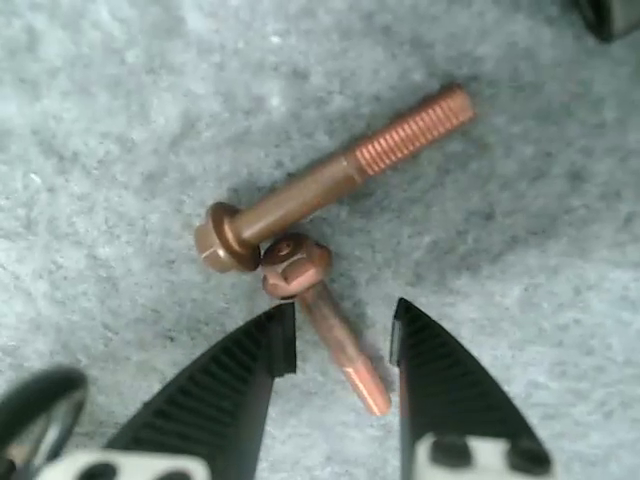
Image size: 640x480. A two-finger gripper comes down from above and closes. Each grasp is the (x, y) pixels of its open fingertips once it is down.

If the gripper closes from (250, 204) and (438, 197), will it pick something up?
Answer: No

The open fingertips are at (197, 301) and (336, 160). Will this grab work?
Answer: No

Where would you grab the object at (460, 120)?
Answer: [[294, 117], [380, 271]]

